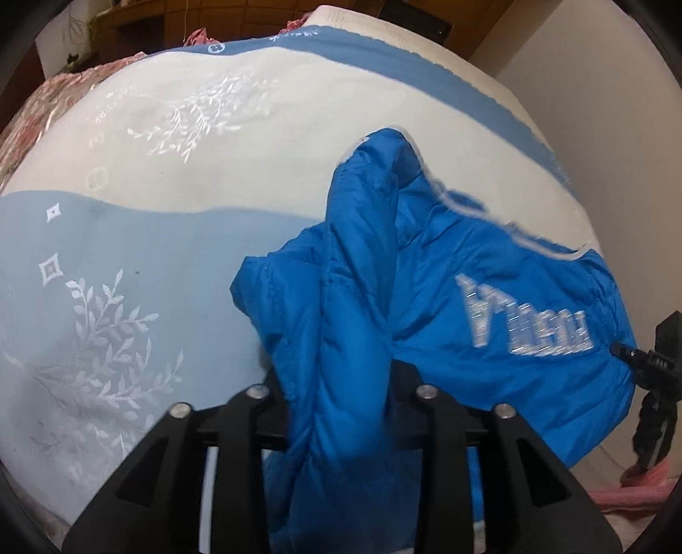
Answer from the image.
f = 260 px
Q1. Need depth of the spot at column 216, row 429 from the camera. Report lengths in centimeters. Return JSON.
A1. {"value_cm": 6.3}

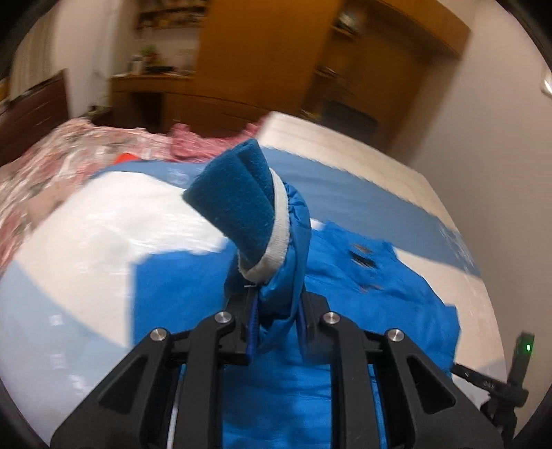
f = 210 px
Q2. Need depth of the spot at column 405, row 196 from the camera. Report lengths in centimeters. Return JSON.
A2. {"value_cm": 75.3}

